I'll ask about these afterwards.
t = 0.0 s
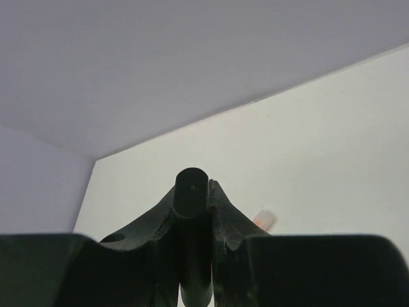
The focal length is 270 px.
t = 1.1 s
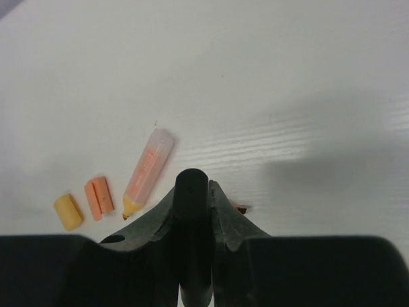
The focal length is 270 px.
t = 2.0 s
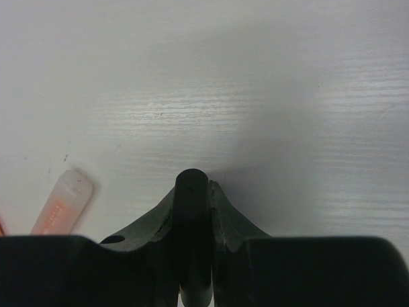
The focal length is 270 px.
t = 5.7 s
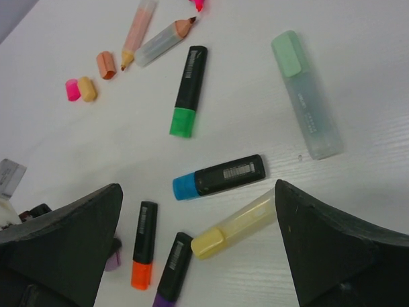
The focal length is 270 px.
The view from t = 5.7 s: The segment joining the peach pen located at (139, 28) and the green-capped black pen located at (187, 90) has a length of 0.137 m.
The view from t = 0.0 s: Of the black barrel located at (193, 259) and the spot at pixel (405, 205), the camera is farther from the spot at pixel (405, 205).
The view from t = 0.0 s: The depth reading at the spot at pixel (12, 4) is 0.356 m.
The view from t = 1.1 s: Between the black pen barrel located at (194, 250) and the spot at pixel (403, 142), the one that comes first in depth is the black pen barrel located at (194, 250).
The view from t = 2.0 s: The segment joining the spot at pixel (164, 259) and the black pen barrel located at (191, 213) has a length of 0.027 m.
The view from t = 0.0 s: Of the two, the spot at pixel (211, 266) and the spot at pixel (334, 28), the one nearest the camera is the spot at pixel (211, 266).
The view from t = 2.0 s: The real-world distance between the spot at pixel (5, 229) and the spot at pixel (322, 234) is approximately 0.234 m.
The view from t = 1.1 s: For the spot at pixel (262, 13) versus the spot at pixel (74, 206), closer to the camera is the spot at pixel (262, 13).
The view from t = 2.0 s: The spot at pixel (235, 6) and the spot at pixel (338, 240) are 0.123 m apart.
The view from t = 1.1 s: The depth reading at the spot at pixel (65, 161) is 0.324 m.
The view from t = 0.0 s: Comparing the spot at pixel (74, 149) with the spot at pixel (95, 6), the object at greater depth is the spot at pixel (74, 149).
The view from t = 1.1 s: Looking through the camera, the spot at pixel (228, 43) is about 0.199 m away.
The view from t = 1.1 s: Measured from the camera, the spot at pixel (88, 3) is 0.277 m away.
